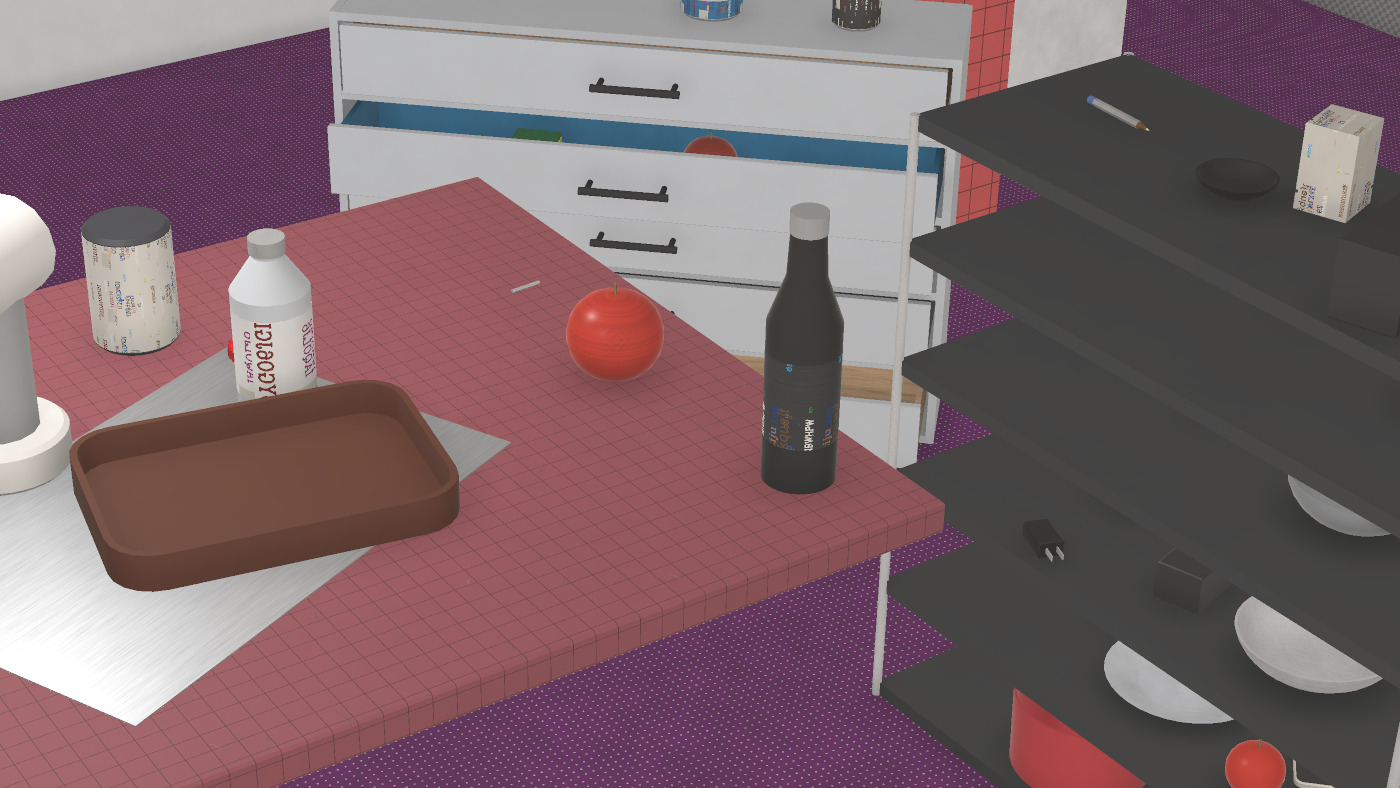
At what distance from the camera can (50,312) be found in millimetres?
2165

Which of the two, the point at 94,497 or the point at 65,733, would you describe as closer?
the point at 65,733

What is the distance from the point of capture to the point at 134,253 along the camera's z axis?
205.0 cm

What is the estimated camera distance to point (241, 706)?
1675 mm

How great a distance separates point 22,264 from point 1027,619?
139.5cm

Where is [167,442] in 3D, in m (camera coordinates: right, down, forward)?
(-0.423, 0.039, 1.954)

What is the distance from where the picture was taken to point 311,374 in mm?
2013

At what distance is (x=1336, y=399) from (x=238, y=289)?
1.092 m

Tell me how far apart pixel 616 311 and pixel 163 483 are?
0.394m

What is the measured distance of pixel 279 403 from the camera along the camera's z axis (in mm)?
1980

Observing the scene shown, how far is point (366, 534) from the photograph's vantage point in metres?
1.841

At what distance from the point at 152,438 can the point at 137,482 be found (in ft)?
0.154

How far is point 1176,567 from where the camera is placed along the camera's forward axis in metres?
2.603

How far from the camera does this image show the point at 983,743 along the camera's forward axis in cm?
289.5

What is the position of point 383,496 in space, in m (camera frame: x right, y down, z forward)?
(-0.245, 0.079, 1.904)

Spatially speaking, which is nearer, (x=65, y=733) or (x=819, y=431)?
(x=65, y=733)

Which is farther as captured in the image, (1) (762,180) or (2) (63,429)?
(1) (762,180)

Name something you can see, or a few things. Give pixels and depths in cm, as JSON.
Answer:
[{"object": "can", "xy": [131, 280], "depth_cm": 206.0}, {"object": "tray", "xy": [261, 484], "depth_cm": 191.6}]
